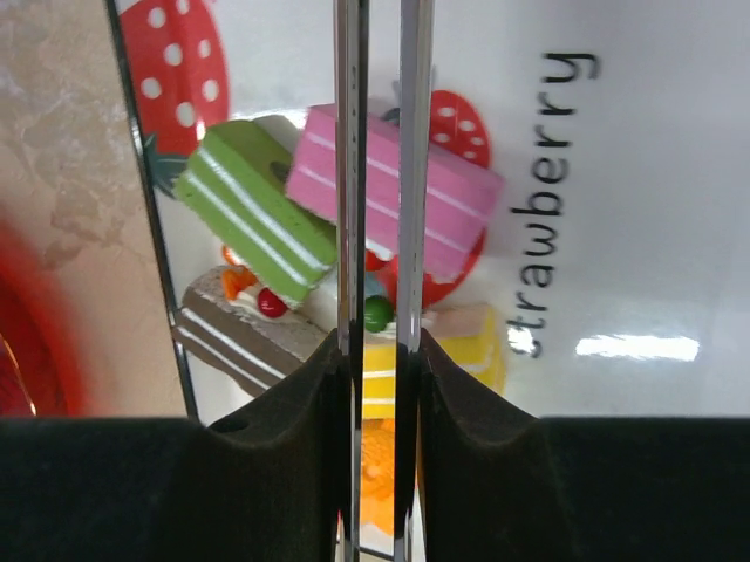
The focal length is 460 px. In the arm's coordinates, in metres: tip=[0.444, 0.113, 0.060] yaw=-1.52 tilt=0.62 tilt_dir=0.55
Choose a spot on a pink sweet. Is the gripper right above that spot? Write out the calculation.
Pink sweet: at (462, 190)
Where the gripper would land: (403, 305)
Offset right in the picture: about 0.022 m
Offset up in the picture: about 0.046 m
Picture right, in the arm's axes = (cos(yaw), sin(yaw)) = (cos(-1.52), sin(-1.52)) = (0.051, -0.999)
Picture up, in the arm's axes = (-sin(yaw), cos(yaw)) = (0.999, 0.051)
Move = offset right * picture right + offset up * picture up = 0.022 * (0.051, -0.999) + 0.046 * (0.999, 0.051) = (0.047, -0.020) m
New position = tip + move = (0.444, 0.113) + (0.047, -0.020) = (0.491, 0.093) m
Distance to move = sqrt(0.047^2 + (-0.020)^2) = 0.051 m
Lined up (within 0.02 m)? 0.051 >= 0.02, so no
